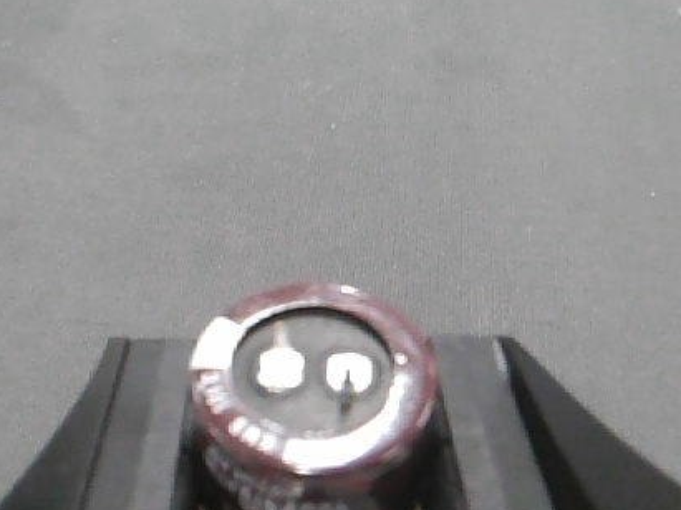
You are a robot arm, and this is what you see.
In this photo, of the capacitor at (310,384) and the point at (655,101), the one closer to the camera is the capacitor at (310,384).
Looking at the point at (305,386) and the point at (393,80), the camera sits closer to the point at (305,386).
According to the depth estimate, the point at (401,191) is 24 inches from the camera.
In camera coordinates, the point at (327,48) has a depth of 28 inches.
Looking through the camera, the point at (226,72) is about 26 inches away.
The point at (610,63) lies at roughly 28 inches from the camera.
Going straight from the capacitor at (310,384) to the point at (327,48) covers 25 inches.
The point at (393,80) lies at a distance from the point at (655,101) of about 9 inches.
